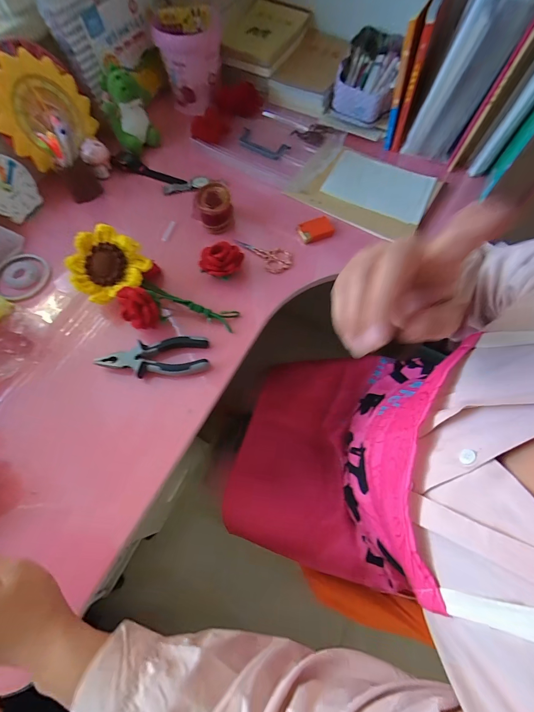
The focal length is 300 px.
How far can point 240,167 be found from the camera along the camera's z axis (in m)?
0.595

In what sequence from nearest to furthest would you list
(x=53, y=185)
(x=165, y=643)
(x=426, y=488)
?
(x=426, y=488) → (x=165, y=643) → (x=53, y=185)

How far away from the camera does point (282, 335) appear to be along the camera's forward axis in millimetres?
785

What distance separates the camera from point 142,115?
0.597m

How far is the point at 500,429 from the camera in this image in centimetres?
20.9

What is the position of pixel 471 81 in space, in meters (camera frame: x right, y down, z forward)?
(0.317, -0.425, 0.464)

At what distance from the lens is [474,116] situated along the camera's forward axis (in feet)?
1.640

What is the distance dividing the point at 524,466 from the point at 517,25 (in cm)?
58.1

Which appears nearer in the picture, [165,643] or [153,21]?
[165,643]

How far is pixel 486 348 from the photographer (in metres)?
0.253

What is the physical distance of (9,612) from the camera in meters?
0.246

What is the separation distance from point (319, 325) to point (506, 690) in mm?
677

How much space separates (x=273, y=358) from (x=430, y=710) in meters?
0.639

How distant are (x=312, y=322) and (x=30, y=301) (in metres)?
0.580

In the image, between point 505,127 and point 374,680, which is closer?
point 374,680

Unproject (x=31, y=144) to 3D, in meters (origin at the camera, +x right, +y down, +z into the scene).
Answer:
(-0.413, -0.372, 0.526)

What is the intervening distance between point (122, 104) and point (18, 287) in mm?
395

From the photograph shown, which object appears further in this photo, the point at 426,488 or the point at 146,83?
the point at 146,83

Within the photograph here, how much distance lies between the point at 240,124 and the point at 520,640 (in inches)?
32.62

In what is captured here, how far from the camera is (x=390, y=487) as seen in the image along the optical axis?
0.948ft

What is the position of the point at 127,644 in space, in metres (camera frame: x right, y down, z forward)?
(-0.119, 0.247, 0.256)

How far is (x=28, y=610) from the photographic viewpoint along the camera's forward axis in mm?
251

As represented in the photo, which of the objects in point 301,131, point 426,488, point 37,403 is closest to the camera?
point 426,488
